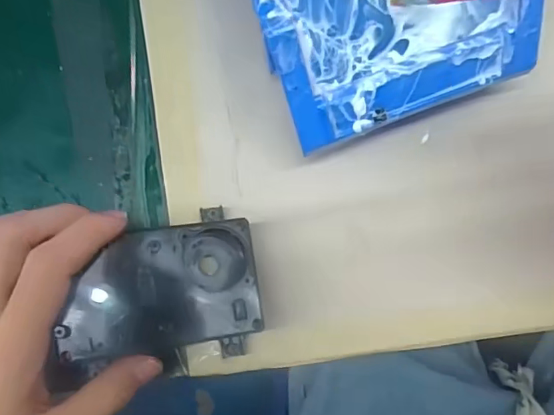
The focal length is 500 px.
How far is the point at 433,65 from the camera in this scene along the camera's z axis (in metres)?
0.256

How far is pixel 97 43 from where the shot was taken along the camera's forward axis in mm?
321

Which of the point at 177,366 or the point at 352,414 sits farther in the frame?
the point at 352,414

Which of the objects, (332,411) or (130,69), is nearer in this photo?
(130,69)

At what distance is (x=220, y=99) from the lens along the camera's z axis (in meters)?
0.305

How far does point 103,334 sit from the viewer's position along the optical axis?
233 millimetres

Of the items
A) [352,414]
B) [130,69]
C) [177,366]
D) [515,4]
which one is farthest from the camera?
[352,414]

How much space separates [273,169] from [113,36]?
0.129 metres

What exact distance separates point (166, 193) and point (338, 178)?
102mm

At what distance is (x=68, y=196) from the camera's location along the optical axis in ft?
1.006

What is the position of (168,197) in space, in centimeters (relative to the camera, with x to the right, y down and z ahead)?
(-6.5, -0.4, 30.1)

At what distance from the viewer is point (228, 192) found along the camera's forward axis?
295 millimetres

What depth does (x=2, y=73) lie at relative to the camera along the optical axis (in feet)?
1.053

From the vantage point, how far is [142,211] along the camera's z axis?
30.0cm

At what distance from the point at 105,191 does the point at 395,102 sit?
0.172 meters

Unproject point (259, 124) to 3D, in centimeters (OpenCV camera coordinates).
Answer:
(-1.0, -4.6, 30.2)

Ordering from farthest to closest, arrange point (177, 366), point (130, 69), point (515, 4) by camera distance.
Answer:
point (130, 69) > point (177, 366) > point (515, 4)

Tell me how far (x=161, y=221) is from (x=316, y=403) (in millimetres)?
256

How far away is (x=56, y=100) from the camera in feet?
1.031

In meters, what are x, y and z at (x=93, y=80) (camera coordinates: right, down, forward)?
(-0.112, -0.075, 0.316)

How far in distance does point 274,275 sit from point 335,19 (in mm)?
150

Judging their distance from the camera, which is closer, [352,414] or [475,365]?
[352,414]

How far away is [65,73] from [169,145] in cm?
8.0
